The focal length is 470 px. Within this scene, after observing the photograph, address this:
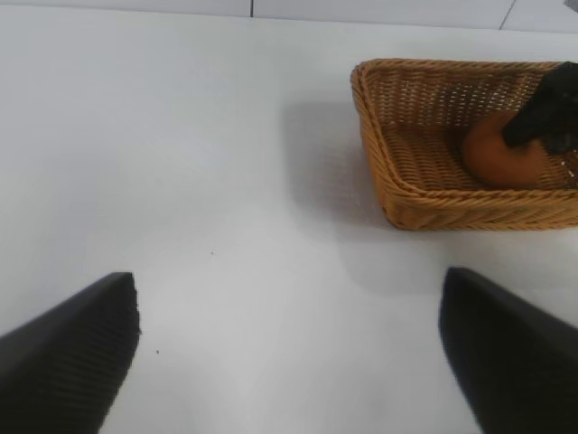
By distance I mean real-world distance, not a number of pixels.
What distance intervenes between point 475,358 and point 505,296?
1.5cm

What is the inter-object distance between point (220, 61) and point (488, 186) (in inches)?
14.00

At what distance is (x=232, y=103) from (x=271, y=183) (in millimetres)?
129

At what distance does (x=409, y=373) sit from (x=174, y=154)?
31.0 centimetres

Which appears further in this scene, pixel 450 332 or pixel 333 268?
pixel 333 268

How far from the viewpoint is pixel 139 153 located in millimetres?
485

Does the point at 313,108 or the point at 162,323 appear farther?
the point at 313,108

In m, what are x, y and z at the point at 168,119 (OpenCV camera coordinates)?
(-0.141, -0.095, 0.521)

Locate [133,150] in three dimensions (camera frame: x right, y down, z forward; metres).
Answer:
(-0.168, -0.056, 0.486)

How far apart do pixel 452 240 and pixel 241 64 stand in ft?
1.109

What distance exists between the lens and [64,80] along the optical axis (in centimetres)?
53.9

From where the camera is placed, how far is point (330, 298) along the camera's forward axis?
408 millimetres

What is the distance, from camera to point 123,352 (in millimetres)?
106

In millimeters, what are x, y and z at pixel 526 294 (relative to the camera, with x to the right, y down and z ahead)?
(215, 83, 436)

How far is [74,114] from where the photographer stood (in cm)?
50.8

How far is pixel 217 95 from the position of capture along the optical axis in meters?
0.555

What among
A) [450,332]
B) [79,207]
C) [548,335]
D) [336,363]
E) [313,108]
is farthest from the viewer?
[313,108]

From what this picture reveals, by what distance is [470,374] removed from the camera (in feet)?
0.333

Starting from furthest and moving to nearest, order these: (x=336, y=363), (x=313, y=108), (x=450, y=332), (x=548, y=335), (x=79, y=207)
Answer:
(x=313, y=108)
(x=79, y=207)
(x=336, y=363)
(x=450, y=332)
(x=548, y=335)

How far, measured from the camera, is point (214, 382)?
0.353m

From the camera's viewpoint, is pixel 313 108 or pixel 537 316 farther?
pixel 313 108

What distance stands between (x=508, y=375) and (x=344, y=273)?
13.46 inches

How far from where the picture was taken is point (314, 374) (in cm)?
36.6
